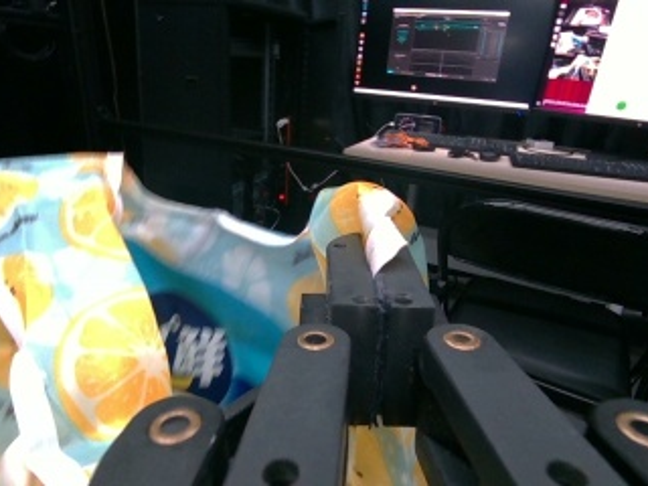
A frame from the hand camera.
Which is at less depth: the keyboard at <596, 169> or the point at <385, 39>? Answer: the keyboard at <596, 169>
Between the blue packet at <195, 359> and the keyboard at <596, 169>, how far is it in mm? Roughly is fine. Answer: 1276mm
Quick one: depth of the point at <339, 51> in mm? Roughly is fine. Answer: 1775mm
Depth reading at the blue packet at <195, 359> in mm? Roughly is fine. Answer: 196mm
